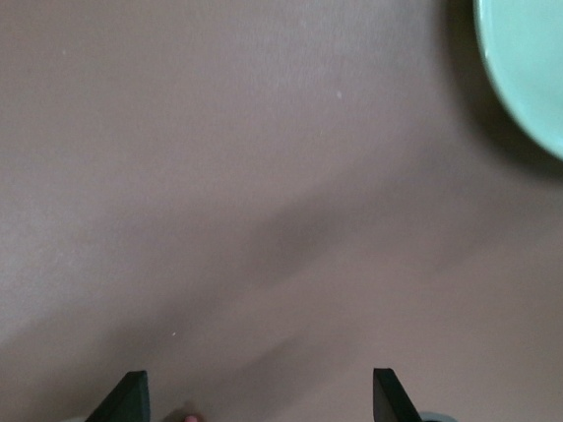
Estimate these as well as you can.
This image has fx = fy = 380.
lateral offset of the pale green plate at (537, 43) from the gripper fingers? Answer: 151 millimeters to the right.
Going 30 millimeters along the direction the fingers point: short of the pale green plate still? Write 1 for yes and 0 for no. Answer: 1
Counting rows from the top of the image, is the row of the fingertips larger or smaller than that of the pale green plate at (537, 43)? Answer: Larger.
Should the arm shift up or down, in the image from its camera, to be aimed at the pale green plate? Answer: Up.
